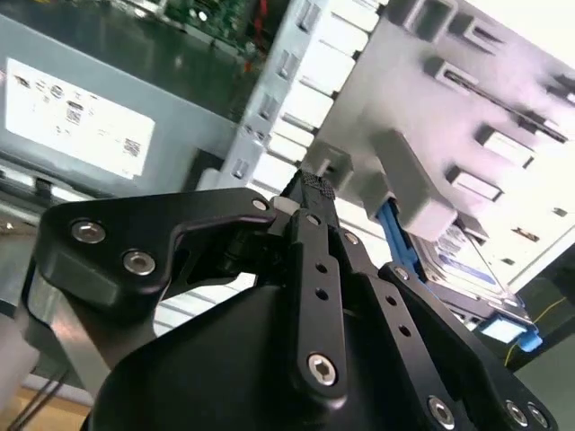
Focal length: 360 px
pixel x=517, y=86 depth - 319 mm
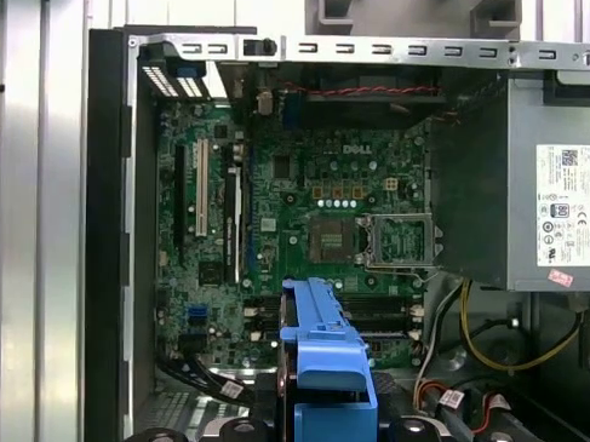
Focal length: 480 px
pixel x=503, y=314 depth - 460 mm
